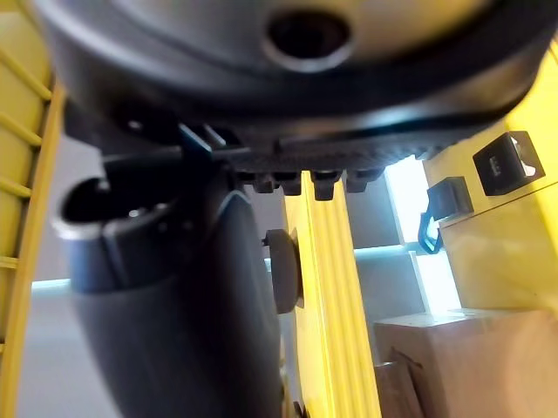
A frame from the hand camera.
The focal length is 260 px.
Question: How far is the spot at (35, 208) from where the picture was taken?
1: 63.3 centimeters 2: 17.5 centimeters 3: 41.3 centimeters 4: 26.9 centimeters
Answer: 1

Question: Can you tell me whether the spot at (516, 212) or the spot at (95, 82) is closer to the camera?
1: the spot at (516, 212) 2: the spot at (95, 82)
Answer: 2

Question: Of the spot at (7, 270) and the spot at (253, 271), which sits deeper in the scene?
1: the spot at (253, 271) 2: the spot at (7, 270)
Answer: 2

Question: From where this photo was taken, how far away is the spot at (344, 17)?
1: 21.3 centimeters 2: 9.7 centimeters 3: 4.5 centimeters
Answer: 3

